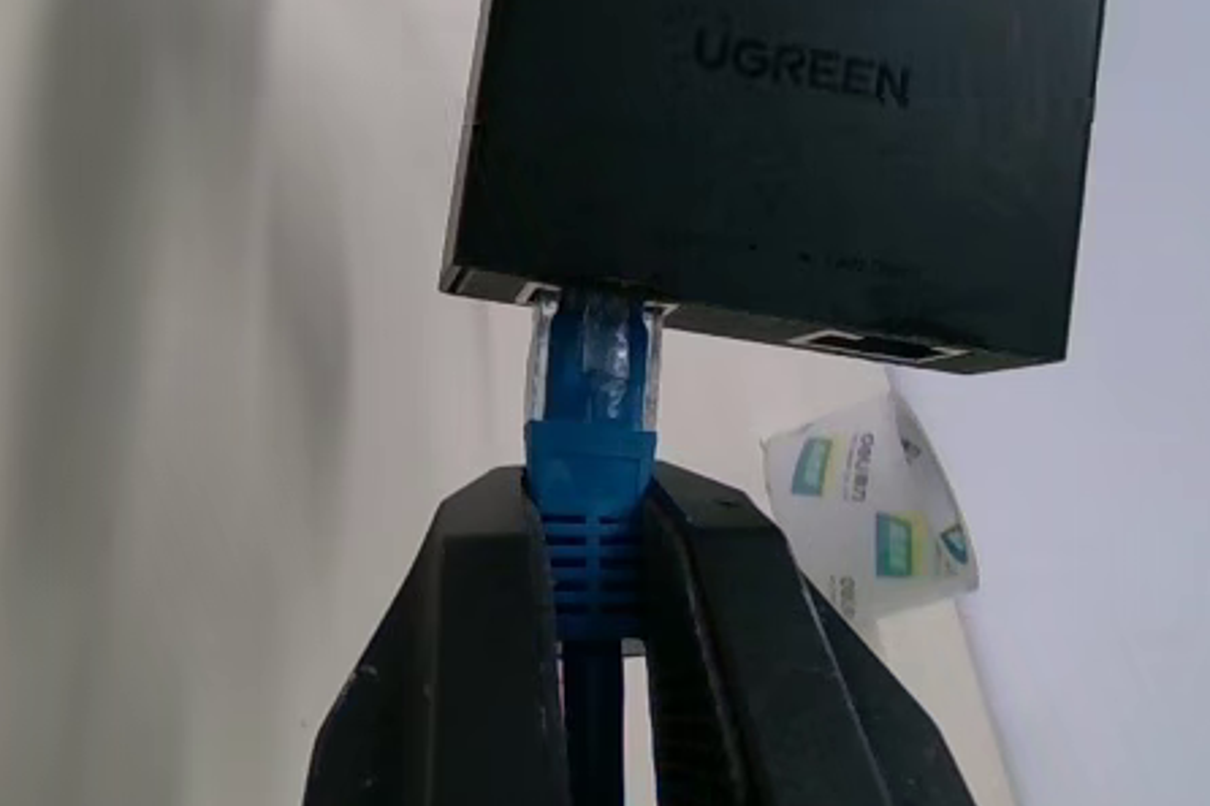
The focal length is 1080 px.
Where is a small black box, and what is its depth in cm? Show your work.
Pixel: (788, 82)
Edge pixels: (482, 33), (1088, 128)
Size in pixels = √((1088 − 482)² + (128 − 33)²) = 613 px
Actual size ≈ 5.5 cm
Depth = focal length × actual size / size in pixels = 1080 × 5.5 / 613 = 9.7 cm
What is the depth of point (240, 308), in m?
0.219
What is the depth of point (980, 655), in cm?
64.1
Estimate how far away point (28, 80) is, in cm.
19.4
